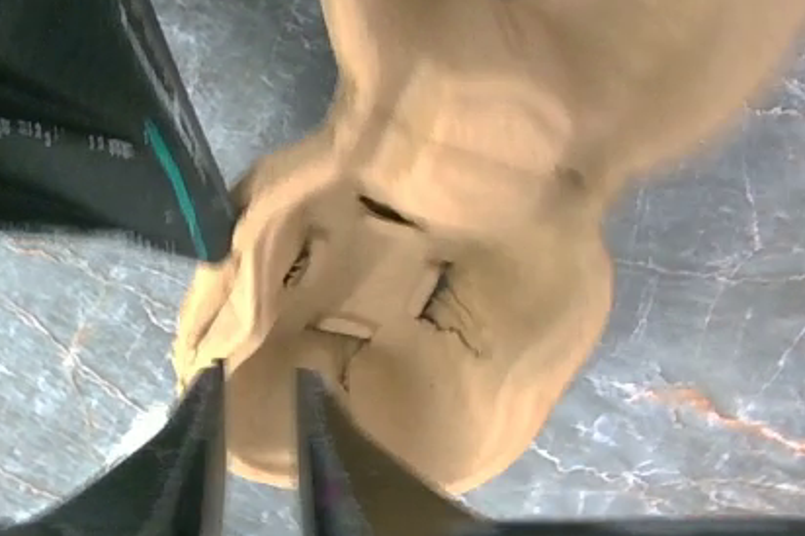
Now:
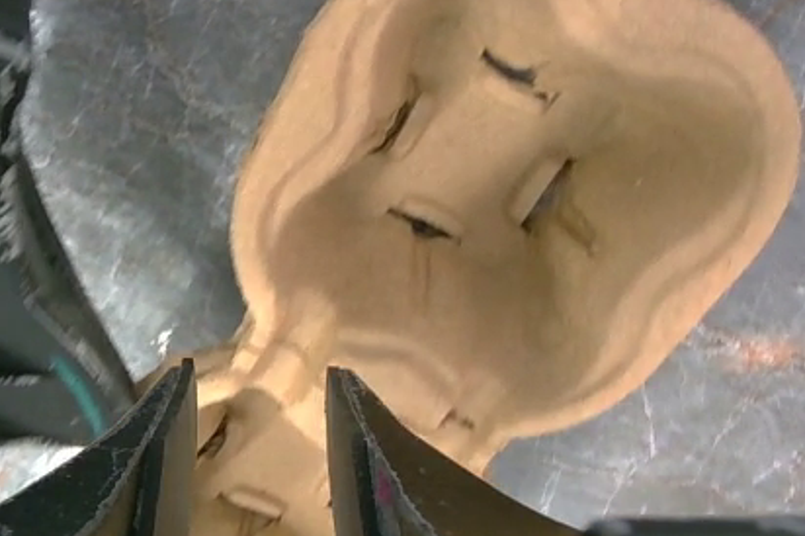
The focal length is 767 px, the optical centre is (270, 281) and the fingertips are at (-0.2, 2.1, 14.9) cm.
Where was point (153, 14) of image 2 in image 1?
out of view
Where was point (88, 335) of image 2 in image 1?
[182, 96]
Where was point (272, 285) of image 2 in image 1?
[372, 36]
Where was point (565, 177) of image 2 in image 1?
out of view
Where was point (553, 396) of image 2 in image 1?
[656, 123]
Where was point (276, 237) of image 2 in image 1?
out of view
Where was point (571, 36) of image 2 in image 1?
out of view
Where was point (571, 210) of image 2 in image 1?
out of view
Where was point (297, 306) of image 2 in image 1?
[397, 63]
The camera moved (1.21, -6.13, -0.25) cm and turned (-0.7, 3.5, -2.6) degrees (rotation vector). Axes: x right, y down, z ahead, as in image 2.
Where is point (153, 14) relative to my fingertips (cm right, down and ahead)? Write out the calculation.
In image 1: out of view, so can't triangulate
Depth ≈ 20.7 cm
Right of the camera = (x - centre x) · depth / focal length = (153 - 270) · 20.7 / 767 = -3.2 cm
Down from the camera = (y - centre y) · depth / focal length = (14 - 281) · 20.7 / 767 = -7.2 cm
Offset = (right, down, depth) - fingertips = (-3.2, -7.2, 20.7) - (-0.2, 2.1, 14.9) = (-3.0, -9.3, 5.8) cm
Is that point where the fingertips would close? no
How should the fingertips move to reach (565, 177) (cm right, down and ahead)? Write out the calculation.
In image 1: out of view, so can't triangulate
Depth ≈ 19.3 cm
Right of the camera = (x - centre x) · depth / focal length = (565 - 270) · 19.3 / 767 = 7.4 cm
Down from the camera = (y - centre y) · depth / focal length = (177 - 281) · 19.3 / 767 = -2.6 cm
Offset = (right, down, depth) - fingertips = (7.4, -2.6, 19.3) - (-0.2, 2.1, 14.9) = (7.6, -4.7, 4.4) cm
Is that point where the fingertips would close? no
